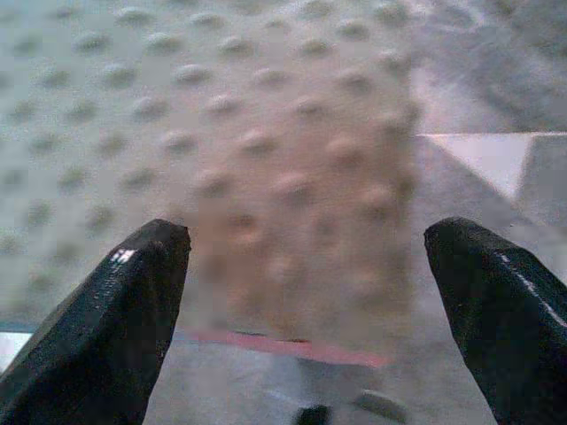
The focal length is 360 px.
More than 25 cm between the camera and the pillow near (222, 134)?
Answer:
no
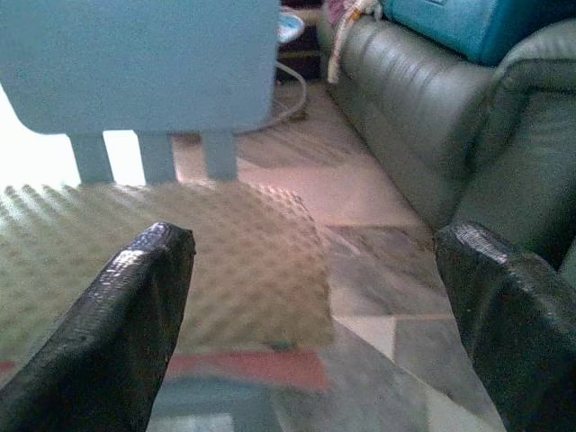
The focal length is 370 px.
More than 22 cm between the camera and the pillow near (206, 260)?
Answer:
yes
